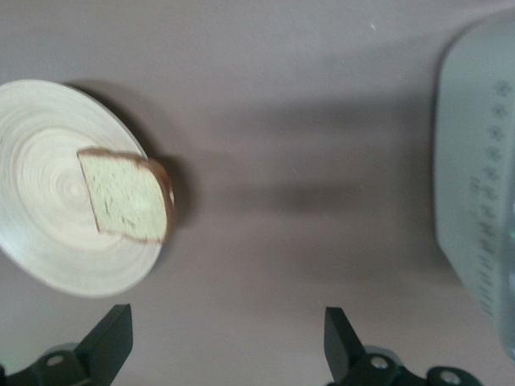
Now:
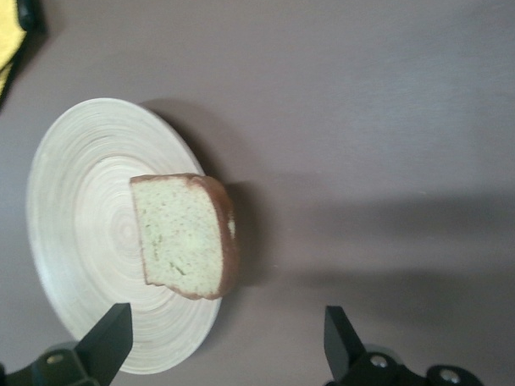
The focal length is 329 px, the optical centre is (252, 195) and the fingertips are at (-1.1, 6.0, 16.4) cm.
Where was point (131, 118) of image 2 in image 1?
[72, 100]
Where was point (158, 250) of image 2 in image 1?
[109, 208]
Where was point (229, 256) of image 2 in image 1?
[171, 215]
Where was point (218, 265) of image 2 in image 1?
[163, 221]
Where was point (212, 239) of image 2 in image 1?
[157, 204]
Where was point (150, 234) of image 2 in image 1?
[100, 195]
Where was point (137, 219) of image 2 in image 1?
[86, 183]
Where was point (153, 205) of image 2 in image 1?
[103, 175]
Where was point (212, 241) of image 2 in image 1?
[158, 206]
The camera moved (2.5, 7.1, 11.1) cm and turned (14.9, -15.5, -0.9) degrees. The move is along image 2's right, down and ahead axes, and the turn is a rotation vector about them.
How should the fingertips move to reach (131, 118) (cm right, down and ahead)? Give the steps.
Match in image 1: (72, 100)
Lens distortion: small
With the camera's turn undone = (72, 100) rotated by (-14.9, 15.5, 0.9) degrees = (180, 191)
Shift in y = 191 - 118 = 73 px
Pixels from centre = 191 - 195 = -4 px
Depth = (focal length × move down - pixels from centre × move ahead) / shift = (329 × 7.1 - (-4) × 11.1) / 73 = (2335.9 - (-44.4)) / 73 = 2380.3 / 73 = 32.6 cm
Right of the camera = (x - centre x) × depth / focal length = (131 - 252) × 32.6 / 329 = -12.0 cm
Down from the camera = (y - centre y) × depth / focal length = (118 - 195) × 32.6 / 329 = -7.6 cm
Offset = (right, down, depth) - fingertips = (-12.0, -7.6, 32.6) - (-1.1, 6.0, 16.4) = (-10.9, -13.6, 16.2) cm
Between the fingers? no
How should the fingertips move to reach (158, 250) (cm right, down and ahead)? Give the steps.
Match in image 1: (109, 208)
Lens distortion: small
With the camera's turn undone = (109, 208) rotated by (-14.9, 15.5, 0.9) degrees = (202, 291)
Shift in x = 202 - 158 = 44 px
Pixels from centre = 202 - 252 = -50 px
Depth = (focal length × move right - pixels from centre × move ahead) / shift = (329 × 2.5 - (-50) × 11.1) / 44 = (822.5 - (-555)) / 44 = 1377.5 / 44 = 31.3 cm
Right of the camera ≈ -9.0 cm
Down from the camera ≈ 5.4 cm
Offset = (right, down, depth) - fingertips = (-9.0, 5.4, 31.3) - (-1.1, 6.0, 16.4) = (-7.9, -0.6, 14.9) cm
Between the fingers? no
